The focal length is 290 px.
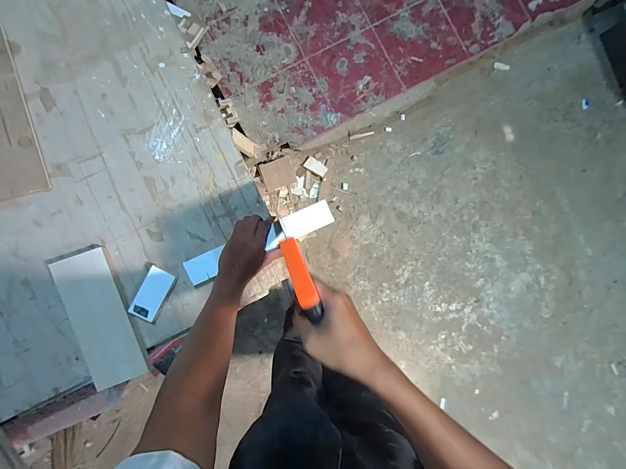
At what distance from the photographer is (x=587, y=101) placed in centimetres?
125.8

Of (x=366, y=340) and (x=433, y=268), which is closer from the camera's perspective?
(x=366, y=340)

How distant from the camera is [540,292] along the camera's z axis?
1.304 metres

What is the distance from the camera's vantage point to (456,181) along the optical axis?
1286 mm

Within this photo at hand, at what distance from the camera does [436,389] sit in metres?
1.263

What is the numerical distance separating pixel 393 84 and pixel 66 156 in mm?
1079

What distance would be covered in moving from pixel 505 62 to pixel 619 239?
93.5cm

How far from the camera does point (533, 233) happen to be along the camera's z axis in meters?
1.294

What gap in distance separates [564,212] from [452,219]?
0.494 meters

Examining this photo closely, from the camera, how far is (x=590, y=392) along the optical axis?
129.0cm

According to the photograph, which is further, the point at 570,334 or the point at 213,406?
the point at 570,334

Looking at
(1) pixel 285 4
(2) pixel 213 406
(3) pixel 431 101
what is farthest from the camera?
(3) pixel 431 101

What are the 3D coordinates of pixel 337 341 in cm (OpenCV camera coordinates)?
(2.7, 11.6, 31.7)

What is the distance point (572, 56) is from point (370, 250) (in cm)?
119.7

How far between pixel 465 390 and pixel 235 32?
1.770 m

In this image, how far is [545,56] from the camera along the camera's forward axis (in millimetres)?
1257

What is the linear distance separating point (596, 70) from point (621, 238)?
2.433 ft

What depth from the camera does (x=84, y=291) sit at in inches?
20.74

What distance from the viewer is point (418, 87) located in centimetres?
116.0

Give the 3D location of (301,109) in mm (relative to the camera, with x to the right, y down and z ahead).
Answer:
(-46, -493, 1150)

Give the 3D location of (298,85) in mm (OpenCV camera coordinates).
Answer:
(-59, -590, 1152)

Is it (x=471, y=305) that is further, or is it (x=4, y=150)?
(x=471, y=305)

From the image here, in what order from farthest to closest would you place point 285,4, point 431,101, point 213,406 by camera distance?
point 431,101 > point 285,4 > point 213,406
